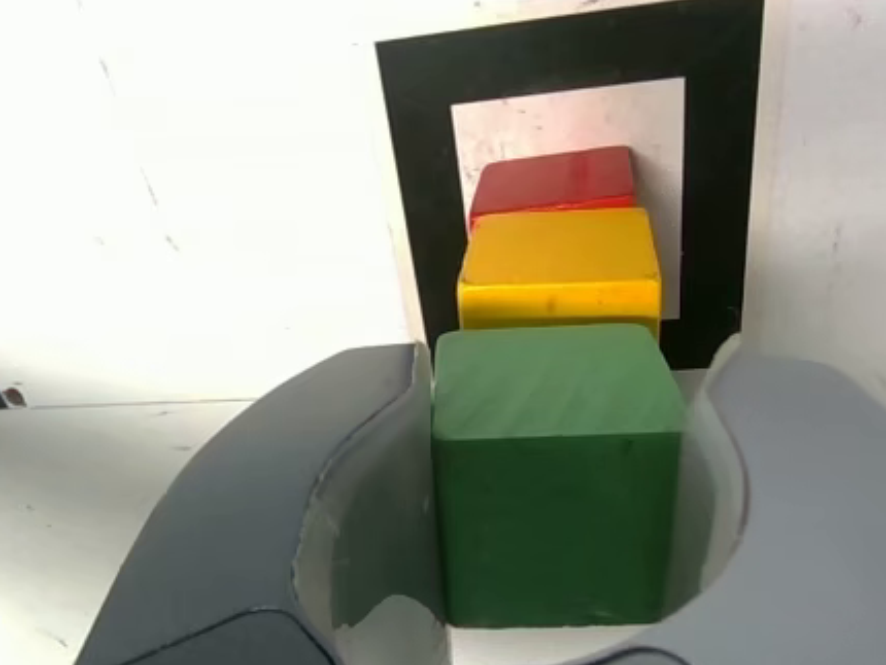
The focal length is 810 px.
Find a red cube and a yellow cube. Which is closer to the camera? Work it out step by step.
Red cube: pixel (569, 180), depth ~ 20.4 cm
Yellow cube: pixel (565, 266), depth ~ 16.5 cm
Comparison: 16.5 < 20.4
Closer to the camera: yellow cube
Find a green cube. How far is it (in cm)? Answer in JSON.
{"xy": [557, 435], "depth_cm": 11.7}
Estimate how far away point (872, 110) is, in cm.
20.4
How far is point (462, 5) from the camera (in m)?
0.204
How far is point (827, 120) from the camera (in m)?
0.207
